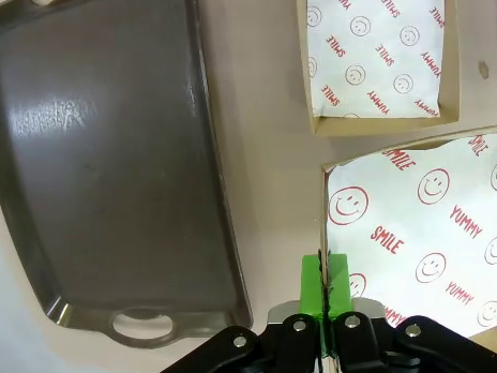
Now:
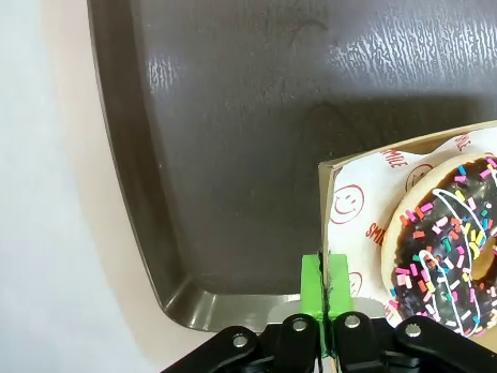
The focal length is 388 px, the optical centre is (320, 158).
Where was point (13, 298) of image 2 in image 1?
out of view
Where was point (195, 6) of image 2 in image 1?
[33, 152]
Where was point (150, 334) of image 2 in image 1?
[46, 333]
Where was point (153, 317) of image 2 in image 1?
[45, 321]
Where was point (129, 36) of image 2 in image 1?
[6, 165]
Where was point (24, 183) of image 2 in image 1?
out of view
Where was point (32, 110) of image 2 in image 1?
out of view
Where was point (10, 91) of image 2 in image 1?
out of view
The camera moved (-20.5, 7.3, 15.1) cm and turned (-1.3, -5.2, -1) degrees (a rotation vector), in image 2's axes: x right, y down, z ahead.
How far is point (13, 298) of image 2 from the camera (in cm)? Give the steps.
Same point in image 1: out of view, so can't triangulate
Depth: about 32.1 cm
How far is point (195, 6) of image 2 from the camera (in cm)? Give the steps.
Same point in image 1: (33, 152)
Lens distortion: too large to triangulate
Depth: about 21.9 cm
